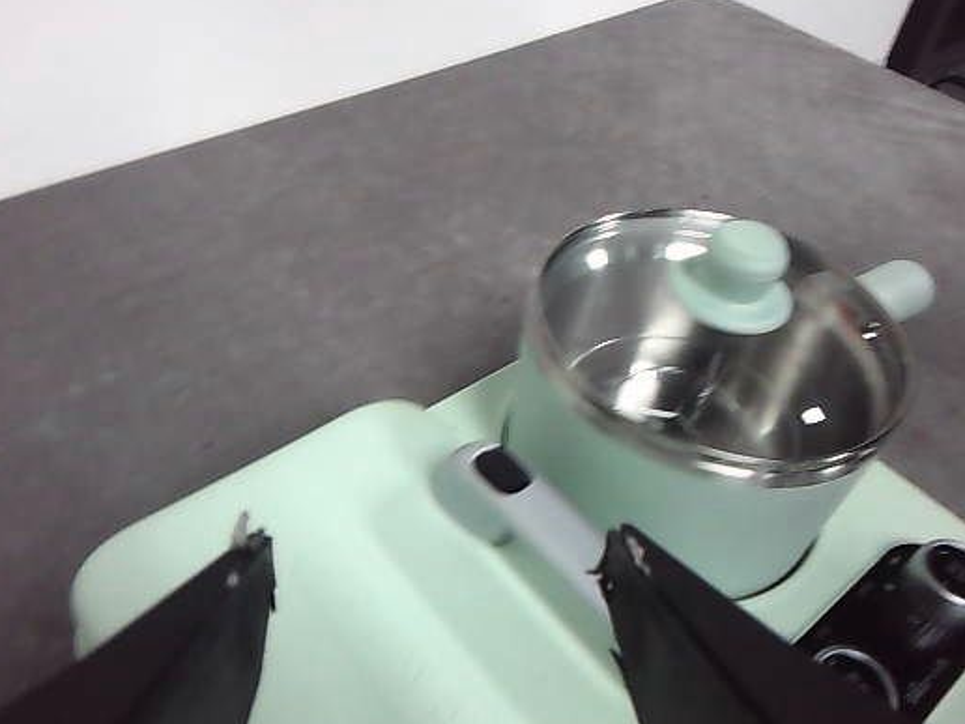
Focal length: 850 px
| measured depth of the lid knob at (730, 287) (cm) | 33.6 |
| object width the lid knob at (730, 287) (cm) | 4.4 |
